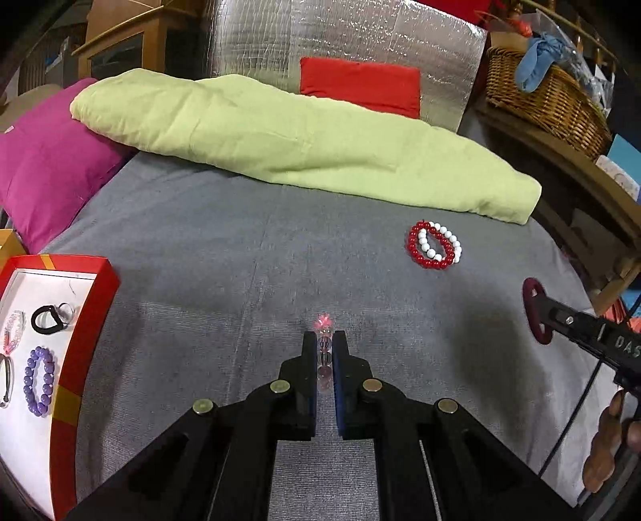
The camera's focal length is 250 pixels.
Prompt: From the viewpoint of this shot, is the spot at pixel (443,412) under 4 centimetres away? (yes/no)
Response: no

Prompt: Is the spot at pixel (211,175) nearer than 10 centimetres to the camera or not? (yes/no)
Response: no

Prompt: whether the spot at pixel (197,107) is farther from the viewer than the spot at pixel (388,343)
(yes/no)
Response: yes

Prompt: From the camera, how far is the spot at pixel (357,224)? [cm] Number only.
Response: 27.5

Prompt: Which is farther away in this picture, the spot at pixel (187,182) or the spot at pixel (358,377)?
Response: spot at pixel (187,182)

